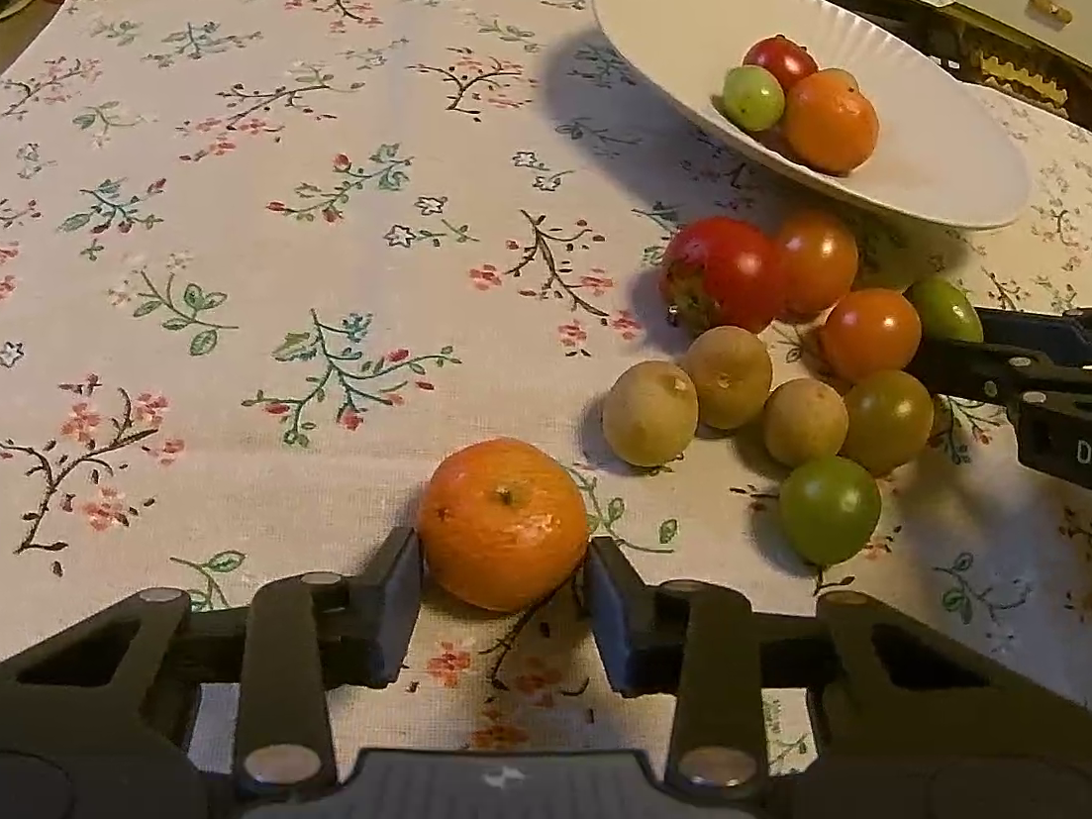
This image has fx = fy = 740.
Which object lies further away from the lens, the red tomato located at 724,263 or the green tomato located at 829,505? the red tomato
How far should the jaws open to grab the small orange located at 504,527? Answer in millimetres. 34 mm
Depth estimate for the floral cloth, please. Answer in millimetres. 218 mm
